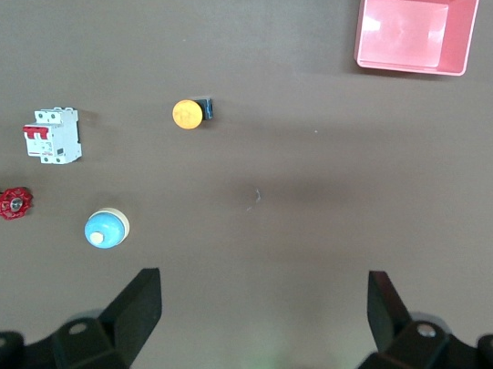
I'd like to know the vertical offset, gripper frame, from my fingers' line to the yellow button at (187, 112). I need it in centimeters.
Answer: Nudge it 7.6cm up.
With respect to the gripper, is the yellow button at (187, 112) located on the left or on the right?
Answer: Left, no doubt.
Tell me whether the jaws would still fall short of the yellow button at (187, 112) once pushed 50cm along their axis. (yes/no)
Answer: No
